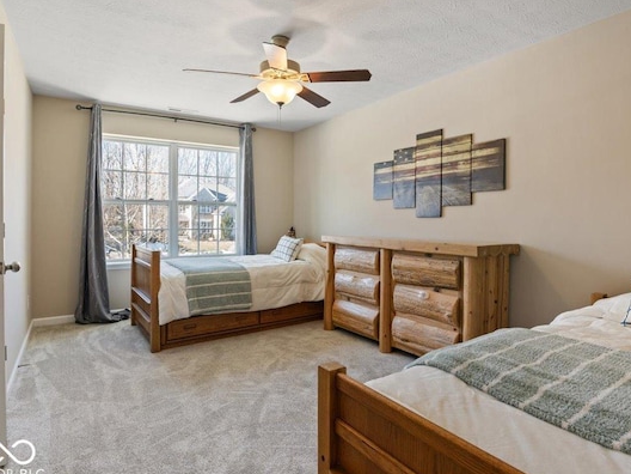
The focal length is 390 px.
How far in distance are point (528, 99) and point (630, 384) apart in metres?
2.35

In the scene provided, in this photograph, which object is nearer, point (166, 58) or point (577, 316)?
point (577, 316)

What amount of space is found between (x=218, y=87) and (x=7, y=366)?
113 inches

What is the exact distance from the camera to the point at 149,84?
12.8 ft

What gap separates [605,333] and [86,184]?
191 inches

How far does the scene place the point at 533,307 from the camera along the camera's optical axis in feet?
9.31

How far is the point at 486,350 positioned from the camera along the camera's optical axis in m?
1.47

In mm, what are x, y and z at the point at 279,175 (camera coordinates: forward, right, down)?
(5828, -534, -915)

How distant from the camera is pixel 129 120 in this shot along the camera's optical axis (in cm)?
484

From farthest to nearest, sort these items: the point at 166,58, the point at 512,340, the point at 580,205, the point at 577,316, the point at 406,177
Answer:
the point at 406,177 → the point at 166,58 → the point at 580,205 → the point at 577,316 → the point at 512,340

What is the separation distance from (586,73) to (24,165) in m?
4.62

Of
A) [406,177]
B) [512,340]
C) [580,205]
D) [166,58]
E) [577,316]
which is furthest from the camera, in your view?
[406,177]

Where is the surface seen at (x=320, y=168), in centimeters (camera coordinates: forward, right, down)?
(527, 8, -93)

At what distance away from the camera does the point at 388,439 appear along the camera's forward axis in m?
1.03

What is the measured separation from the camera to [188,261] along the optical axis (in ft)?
14.7

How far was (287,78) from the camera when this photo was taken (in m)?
2.82

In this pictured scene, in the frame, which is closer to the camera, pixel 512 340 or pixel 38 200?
pixel 512 340

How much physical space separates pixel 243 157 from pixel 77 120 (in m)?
1.93

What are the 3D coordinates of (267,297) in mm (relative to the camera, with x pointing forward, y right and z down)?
(4033, -494, 625)

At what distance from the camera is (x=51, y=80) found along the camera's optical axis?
3868 mm

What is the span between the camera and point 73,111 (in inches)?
177

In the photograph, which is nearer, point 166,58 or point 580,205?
point 580,205

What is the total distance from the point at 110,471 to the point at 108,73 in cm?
328
